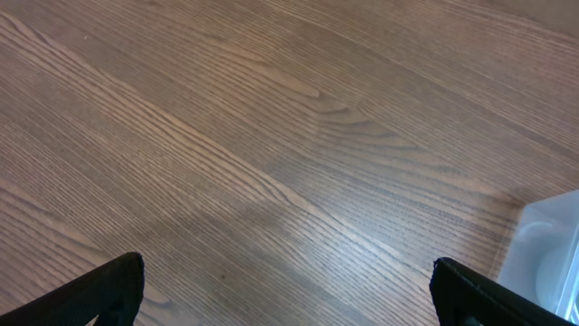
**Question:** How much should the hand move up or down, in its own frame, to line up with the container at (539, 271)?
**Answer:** 16.0cm down

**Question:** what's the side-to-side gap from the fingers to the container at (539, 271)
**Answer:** 25.8cm to the right

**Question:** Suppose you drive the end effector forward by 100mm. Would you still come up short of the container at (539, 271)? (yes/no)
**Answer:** yes

